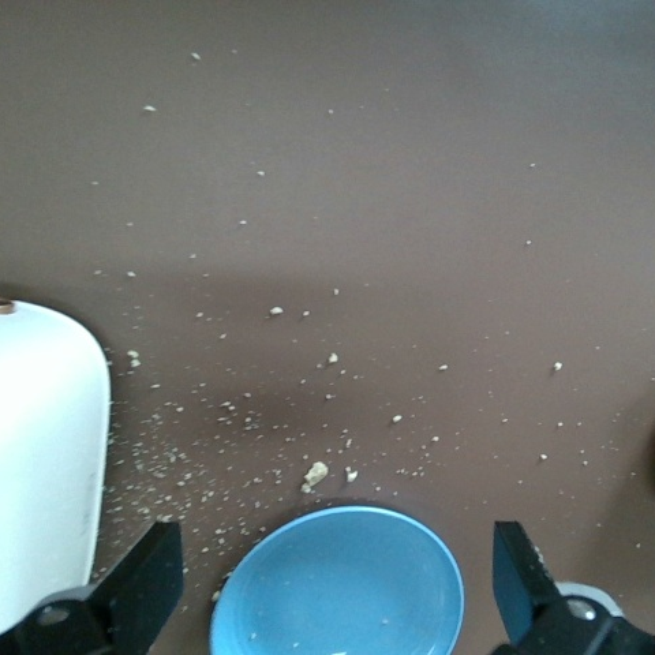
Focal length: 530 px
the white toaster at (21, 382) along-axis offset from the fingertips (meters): 0.079
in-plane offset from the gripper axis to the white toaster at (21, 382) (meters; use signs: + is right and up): -0.151, 0.033
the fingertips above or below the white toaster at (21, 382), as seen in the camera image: below
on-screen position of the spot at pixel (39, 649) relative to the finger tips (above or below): below
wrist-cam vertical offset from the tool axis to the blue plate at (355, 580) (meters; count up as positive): -0.158
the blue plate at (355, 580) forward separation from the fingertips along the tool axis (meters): 0.244
